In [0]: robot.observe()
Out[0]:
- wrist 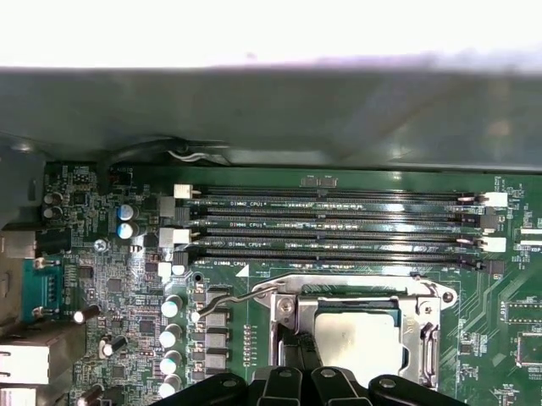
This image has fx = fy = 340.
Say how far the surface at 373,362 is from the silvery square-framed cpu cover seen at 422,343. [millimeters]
26

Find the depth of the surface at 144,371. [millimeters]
171

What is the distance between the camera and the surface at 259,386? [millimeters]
98

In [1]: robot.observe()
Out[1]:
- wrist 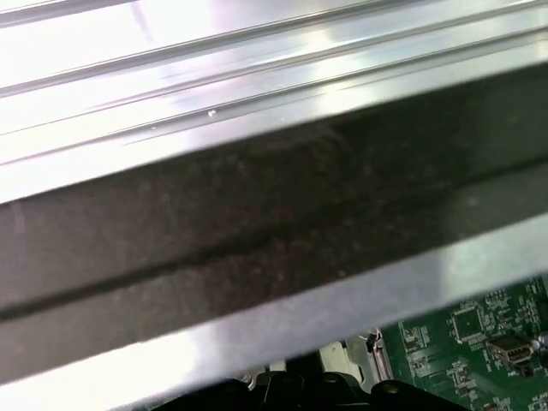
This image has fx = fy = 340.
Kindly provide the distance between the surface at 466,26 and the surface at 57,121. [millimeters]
247

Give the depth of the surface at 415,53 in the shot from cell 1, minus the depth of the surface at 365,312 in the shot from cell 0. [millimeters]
43

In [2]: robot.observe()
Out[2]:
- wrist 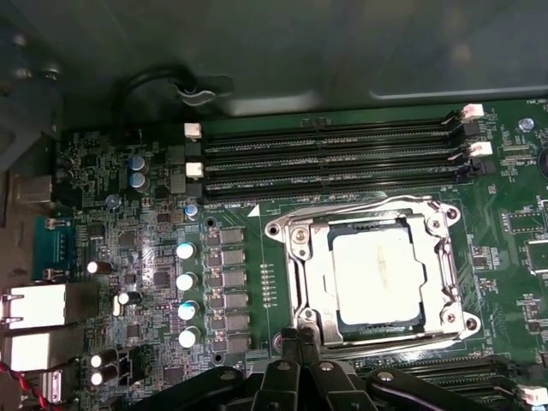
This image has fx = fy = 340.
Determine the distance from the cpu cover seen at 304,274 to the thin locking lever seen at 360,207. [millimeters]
45

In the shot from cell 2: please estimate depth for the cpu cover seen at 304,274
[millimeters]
166

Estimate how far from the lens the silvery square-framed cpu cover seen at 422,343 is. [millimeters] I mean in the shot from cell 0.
163

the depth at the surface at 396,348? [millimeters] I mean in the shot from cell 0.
162

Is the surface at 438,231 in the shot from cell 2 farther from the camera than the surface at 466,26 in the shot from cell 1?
No

